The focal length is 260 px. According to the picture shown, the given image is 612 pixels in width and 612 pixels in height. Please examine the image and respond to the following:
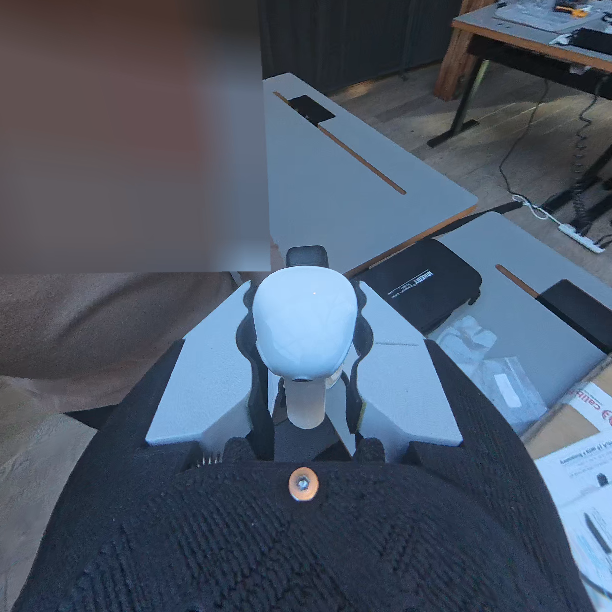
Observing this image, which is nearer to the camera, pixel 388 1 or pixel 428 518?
pixel 428 518

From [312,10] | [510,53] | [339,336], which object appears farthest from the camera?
[312,10]

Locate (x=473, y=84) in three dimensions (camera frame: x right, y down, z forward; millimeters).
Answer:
(1265, -1672, 1942)

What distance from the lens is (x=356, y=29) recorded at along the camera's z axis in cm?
244.4

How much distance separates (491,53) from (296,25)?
1.604m

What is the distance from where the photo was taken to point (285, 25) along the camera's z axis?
7.054 feet

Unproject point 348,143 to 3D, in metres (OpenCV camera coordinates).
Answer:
(0.160, -0.616, 0.973)

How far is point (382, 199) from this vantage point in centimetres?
80.5

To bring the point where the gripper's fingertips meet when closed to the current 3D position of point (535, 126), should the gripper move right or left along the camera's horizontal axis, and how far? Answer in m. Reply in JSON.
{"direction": "right", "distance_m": 2.048}

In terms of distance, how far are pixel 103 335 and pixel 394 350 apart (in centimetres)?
33.3

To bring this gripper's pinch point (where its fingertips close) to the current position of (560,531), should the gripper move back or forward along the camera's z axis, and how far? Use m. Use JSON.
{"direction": "back", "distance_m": 0.106}

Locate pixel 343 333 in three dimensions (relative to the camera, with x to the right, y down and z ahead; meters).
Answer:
(0.017, 0.012, 0.117)

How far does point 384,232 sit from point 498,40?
5.938 feet

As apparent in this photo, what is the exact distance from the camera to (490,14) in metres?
1.575

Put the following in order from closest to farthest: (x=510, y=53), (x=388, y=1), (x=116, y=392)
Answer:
(x=116, y=392) → (x=510, y=53) → (x=388, y=1)

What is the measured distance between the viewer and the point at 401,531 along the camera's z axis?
0.144ft

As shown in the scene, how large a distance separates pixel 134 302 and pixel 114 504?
30.2 cm

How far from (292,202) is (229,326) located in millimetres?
795

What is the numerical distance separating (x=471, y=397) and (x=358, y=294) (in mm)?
64

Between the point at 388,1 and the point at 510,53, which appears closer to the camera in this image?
the point at 510,53

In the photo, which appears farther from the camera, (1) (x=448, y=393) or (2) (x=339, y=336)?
(2) (x=339, y=336)

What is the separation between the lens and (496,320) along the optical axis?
60.6 cm

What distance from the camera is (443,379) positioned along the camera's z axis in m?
0.077

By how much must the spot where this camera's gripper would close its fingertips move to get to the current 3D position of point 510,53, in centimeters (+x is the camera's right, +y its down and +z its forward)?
(119.4, -146.2, 134.8)

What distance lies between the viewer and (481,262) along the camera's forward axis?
2.280 ft

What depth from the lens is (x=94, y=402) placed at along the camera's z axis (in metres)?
0.376

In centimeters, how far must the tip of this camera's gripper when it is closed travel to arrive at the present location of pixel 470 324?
59.7
